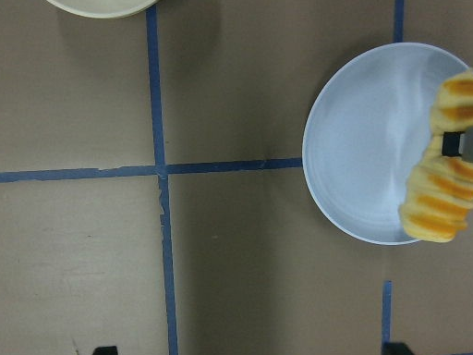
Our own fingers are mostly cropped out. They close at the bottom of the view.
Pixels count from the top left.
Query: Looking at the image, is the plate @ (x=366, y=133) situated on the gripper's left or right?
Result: Right
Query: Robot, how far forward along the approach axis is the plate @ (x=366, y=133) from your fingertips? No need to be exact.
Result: 12 in
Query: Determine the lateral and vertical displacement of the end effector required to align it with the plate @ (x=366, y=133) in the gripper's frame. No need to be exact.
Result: Right by 6 in; up by 4 in
